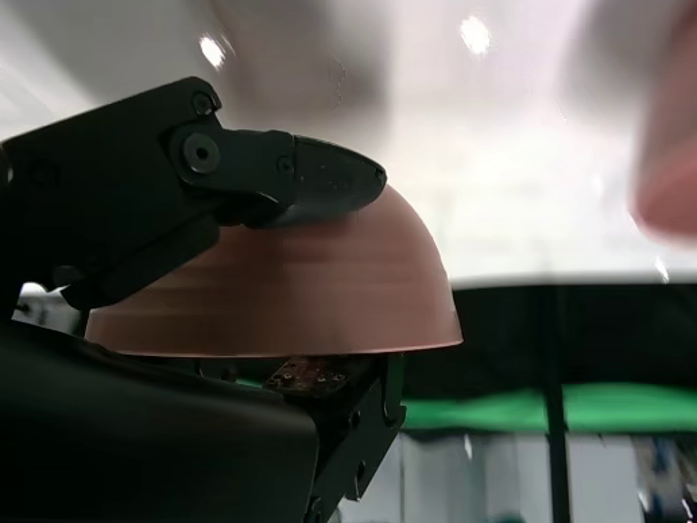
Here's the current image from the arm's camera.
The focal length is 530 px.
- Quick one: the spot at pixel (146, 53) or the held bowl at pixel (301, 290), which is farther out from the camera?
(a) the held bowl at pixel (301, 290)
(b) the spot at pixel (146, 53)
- (b) the spot at pixel (146, 53)
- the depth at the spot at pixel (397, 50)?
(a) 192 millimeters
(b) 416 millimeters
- (a) 192 millimeters
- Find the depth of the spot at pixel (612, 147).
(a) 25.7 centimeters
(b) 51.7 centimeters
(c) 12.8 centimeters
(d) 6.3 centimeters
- (a) 25.7 centimeters
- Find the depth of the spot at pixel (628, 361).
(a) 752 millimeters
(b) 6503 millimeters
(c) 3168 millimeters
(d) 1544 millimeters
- (a) 752 millimeters
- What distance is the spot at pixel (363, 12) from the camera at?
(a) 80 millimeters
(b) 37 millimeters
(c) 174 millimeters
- (c) 174 millimeters
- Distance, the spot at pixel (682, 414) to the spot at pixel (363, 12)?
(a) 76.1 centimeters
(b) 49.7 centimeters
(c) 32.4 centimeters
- (a) 76.1 centimeters
